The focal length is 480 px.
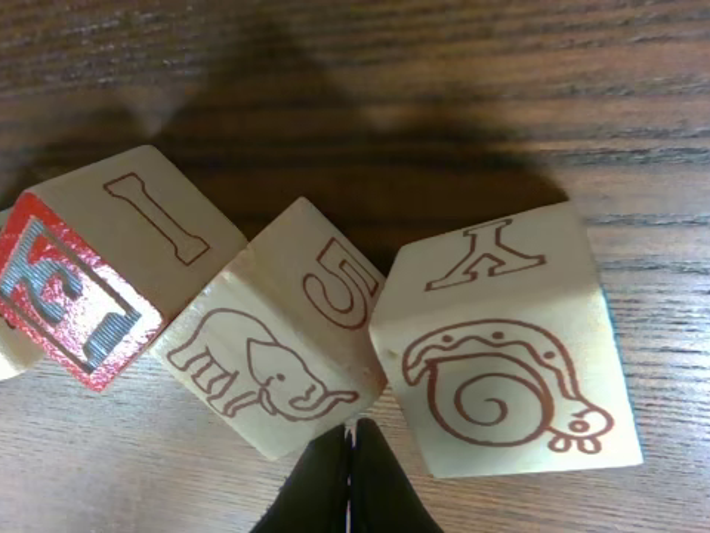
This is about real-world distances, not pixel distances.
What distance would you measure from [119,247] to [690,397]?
108 millimetres

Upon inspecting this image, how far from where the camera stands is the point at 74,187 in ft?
0.259

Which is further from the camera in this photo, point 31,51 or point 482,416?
point 31,51

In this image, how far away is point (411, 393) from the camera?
0.070m

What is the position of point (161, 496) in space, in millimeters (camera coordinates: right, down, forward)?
(-65, 77, 159)

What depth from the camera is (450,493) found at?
0.398 ft

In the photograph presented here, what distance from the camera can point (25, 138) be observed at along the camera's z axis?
0.350 feet

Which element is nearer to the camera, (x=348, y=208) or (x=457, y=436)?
(x=457, y=436)

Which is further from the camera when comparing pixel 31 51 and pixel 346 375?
pixel 31 51

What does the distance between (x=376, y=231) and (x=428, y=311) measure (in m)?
0.032

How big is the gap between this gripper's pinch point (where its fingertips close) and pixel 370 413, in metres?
0.022

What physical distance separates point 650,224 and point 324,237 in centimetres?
5.6

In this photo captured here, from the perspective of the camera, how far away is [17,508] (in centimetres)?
19.3

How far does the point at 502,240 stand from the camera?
0.076 m

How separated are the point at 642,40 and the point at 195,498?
16.5cm

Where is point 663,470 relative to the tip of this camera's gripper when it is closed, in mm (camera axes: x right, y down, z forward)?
(67, 8, 6)

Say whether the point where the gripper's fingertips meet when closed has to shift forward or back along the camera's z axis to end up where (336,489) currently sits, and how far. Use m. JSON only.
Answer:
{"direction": "back", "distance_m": 0.027}

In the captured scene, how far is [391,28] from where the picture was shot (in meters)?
0.077

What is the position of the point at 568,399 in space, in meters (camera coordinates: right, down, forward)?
(0.028, 0.017, 0.063)

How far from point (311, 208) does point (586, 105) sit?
0.163ft

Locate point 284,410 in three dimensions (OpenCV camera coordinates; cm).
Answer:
(-1.2, 2.4, 8.0)

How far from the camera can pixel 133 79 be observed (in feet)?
0.306

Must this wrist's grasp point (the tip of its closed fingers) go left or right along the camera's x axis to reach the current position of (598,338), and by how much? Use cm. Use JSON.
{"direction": "right", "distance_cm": 3.2}

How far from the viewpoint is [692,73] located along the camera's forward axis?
0.070 meters

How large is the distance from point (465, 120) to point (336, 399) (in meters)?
0.050
